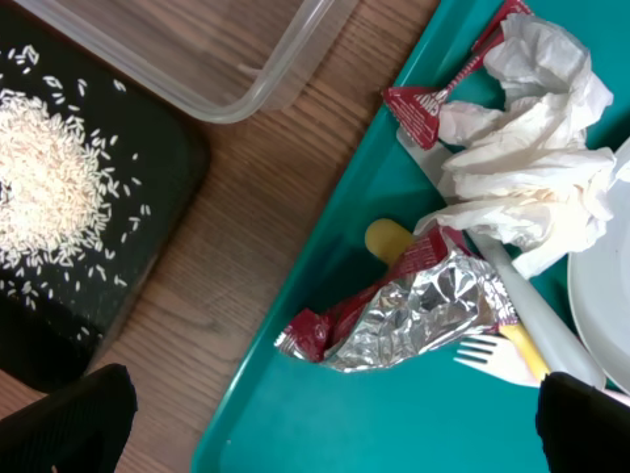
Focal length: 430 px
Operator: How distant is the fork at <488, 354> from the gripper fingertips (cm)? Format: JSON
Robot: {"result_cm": 18.1}
